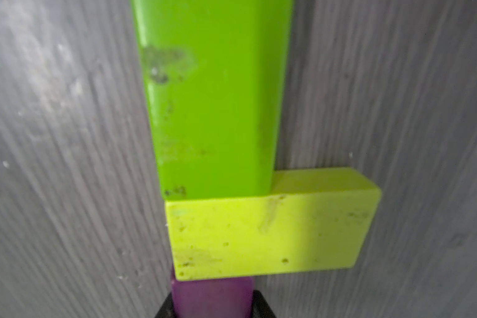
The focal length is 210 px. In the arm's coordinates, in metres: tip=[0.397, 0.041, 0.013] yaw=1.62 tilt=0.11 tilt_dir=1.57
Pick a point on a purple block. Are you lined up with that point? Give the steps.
Purple block: at (211, 303)
Spot straight below the gripper: (220, 300)
Error right in the picture ≈ -0.005 m
Error up in the picture ≈ 0.016 m
Picture right, in the arm's axes = (cos(yaw), sin(yaw)) = (cos(1.62), sin(1.62)) = (-0.049, 0.999)
Picture up, in the arm's axes = (-sin(yaw), cos(yaw)) = (-0.999, -0.049)
Move = error right × picture right + error up × picture up = -0.005 × (-0.049, 0.999) + 0.016 × (-0.999, -0.049) = (-0.016, -0.006) m
New position = tip + move = (0.397, 0.041) + (-0.016, -0.006) = (0.381, 0.035) m
Length of the move = √((-0.016)² + (-0.006)²) = 0.017 m
Lined up (within 0.02 m)? 0.017 < 0.02, so yes
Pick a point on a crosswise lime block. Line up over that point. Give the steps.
Crosswise lime block: at (296, 230)
Spot straight below the gripper: (220, 300)
Error right in the picture ≈ 0.019 m
Error up in the picture ≈ 0.049 m
Picture right, in the arm's axes = (cos(yaw), sin(yaw)) = (cos(1.62), sin(1.62)) = (-0.049, 0.999)
Picture up, in the arm's axes = (-sin(yaw), cos(yaw)) = (-0.999, -0.049)
Move = error right × picture right + error up × picture up = 0.019 × (-0.049, 0.999) + 0.049 × (-0.999, -0.049) = (-0.050, 0.017) m
New position = tip + move = (0.397, 0.041) + (-0.050, 0.017) = (0.347, 0.058) m
Length of the move = √((-0.050)² + 0.017²) = 0.053 m
Lined up before moving (within 0.02 m)? 0.053 ≥ 0.02, so no
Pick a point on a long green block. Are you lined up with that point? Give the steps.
Long green block: at (226, 166)
Spot straight below the gripper: (220, 300)
Error right in the picture ≈ -0.002 m
Error up in the picture ≈ 0.068 m
Picture right, in the arm's axes = (cos(yaw), sin(yaw)) = (cos(1.62), sin(1.62)) = (-0.049, 0.999)
Picture up, in the arm's axes = (-sin(yaw), cos(yaw)) = (-0.999, -0.049)
Move = error right × picture right + error up × picture up = -0.002 × (-0.049, 0.999) + 0.068 × (-0.999, -0.049) = (-0.068, -0.005) m
New position = tip + move = (0.397, 0.041) + (-0.068, -0.005) = (0.329, 0.036) m
Length of the move = √((-0.068)² + (-0.005)²) = 0.068 m
Lined up (within 0.02 m)? 0.068 ≥ 0.02, so no
